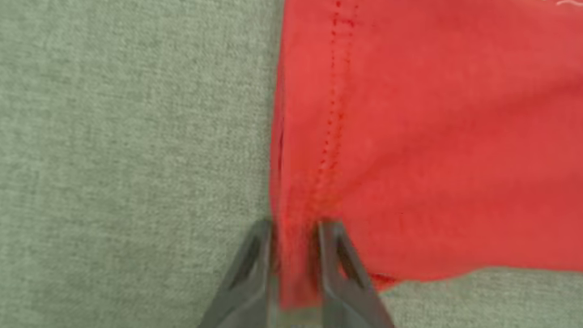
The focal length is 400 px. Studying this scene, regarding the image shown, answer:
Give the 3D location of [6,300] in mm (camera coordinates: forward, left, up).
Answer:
(83, 63, -30)

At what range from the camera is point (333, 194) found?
9.6cm

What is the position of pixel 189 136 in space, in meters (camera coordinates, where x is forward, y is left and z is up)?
(0.098, 0.026, 0.007)

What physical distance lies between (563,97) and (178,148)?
0.361 ft

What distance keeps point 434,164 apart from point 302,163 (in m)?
0.036

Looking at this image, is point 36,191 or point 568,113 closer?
point 36,191

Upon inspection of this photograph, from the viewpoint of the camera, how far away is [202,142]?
9.8cm

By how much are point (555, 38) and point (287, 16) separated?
0.259 feet

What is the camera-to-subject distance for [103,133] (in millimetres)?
94

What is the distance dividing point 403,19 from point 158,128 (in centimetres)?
7.2

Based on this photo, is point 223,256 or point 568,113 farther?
point 568,113

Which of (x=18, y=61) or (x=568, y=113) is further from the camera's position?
(x=568, y=113)

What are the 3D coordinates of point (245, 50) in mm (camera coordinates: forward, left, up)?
(106, 12, 30)

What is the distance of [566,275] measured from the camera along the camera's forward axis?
11.0cm

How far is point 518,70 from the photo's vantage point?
112mm

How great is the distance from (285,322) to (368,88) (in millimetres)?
63

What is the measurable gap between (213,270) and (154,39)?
0.060 m

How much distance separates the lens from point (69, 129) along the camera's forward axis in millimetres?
93

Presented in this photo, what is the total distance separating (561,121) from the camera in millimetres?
115

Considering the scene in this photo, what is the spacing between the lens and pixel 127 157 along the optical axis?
9.4 cm

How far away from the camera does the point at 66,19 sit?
0.326 feet
